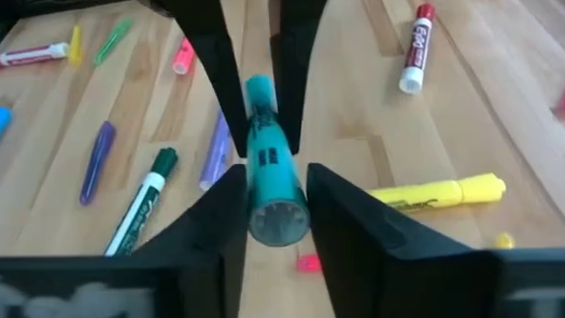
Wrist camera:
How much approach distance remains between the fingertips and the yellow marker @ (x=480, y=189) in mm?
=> 104 mm.
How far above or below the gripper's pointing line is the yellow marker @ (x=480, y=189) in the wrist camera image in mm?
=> Around 67 mm down, I think.
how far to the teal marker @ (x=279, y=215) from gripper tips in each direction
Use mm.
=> It needs 2 mm to the left, 2 mm down and 14 mm back.
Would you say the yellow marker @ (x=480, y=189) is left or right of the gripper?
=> Right.
